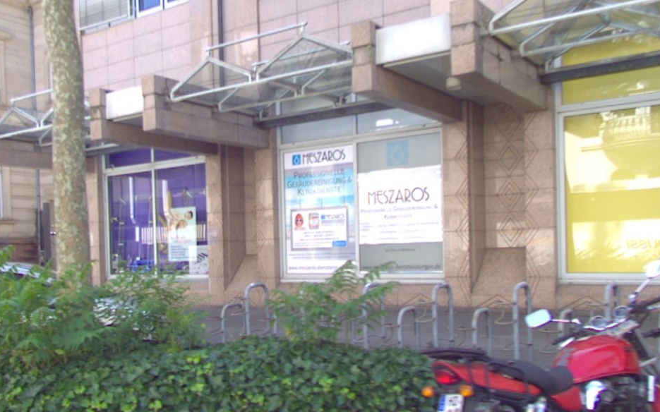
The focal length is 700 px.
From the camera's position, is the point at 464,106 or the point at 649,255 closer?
the point at 649,255

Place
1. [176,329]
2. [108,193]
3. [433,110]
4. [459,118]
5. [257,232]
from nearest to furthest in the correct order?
[176,329] → [433,110] → [459,118] → [257,232] → [108,193]

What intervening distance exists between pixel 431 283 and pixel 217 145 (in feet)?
18.0

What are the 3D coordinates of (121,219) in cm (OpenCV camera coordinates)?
(-534, 32, 1763)

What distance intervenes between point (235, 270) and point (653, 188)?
8.03 metres

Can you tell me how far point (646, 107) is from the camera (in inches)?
462

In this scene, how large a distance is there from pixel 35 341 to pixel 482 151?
922cm

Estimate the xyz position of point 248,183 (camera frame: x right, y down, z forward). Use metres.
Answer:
(-1.81, -0.48, 15.56)

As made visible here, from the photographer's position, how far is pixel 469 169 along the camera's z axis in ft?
40.3

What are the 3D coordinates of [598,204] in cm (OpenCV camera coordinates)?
(427, 0, 1199)

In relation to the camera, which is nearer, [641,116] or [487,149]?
[641,116]

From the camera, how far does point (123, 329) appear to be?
16.7ft

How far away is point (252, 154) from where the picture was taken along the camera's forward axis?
15.6 m

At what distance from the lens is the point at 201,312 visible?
558cm

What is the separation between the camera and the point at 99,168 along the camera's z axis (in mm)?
17186

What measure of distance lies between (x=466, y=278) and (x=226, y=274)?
5.27 m

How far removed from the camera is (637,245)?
11.7 m

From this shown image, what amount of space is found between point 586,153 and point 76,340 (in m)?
9.53

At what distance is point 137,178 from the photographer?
17.5 metres

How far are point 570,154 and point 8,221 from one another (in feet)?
75.5

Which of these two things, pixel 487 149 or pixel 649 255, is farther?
pixel 487 149

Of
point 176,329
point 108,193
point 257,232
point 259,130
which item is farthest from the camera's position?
point 108,193

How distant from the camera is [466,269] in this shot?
12.2 metres
